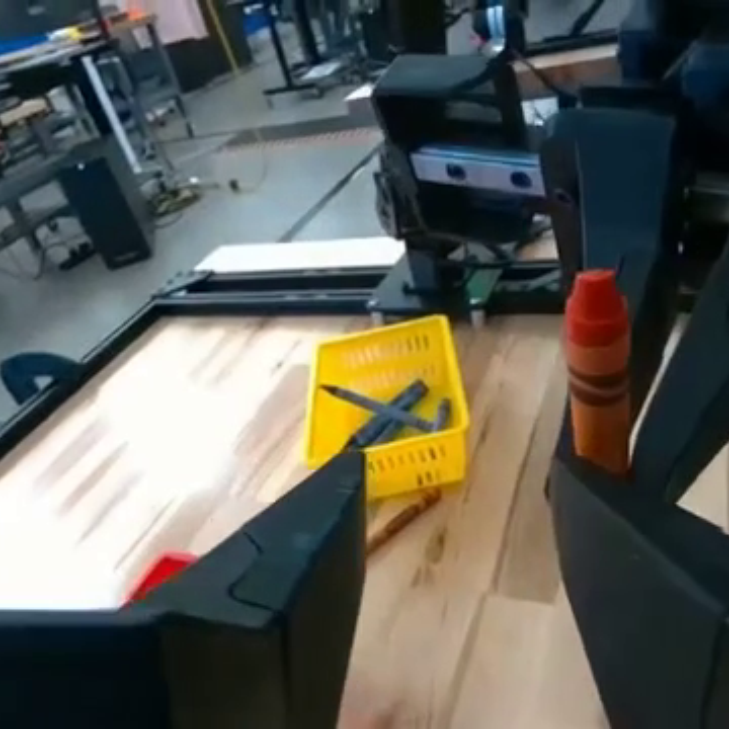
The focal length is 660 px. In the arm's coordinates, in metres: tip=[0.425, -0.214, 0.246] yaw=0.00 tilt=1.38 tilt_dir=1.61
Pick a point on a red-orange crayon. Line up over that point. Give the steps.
Red-orange crayon: at (596, 320)
Where the gripper would land: below the picture
Offset right in the picture ≈ 0.021 m
Offset up in the picture ≈ -0.005 m, ignoring height (the point only appears above the landing spot because of the viewpoint)
Picture right, in the arm's axes = (cos(yaw), sin(yaw)) = (cos(0.00), sin(0.00)) = (1.000, 0.000)
Picture up, in the arm's axes = (-sin(yaw), cos(yaw)) = (0.000, 1.000)
Move = offset right · picture right + offset up · picture up = 0.021 · (1.000, 0.000) + (-0.005) · (0.000, 1.000) = (0.021, -0.005) m
Goal = tip + move = (0.425, -0.214) + (0.021, -0.005) = (0.446, -0.219) m
Distance to move = √(0.021² + (-0.005)²) = 0.022 m
Lined up before moving (within 0.02 m)? 0.022 ≥ 0.02, so no
